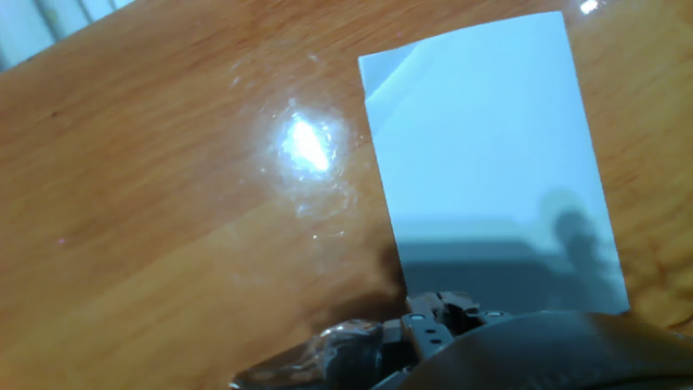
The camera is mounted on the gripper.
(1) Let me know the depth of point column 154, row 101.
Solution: Roughly 339 millimetres
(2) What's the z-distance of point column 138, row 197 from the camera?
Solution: Roughly 338 millimetres
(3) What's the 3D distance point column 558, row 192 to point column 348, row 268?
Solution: Roughly 157 millimetres
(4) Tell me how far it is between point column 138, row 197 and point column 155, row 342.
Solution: Roughly 100 millimetres
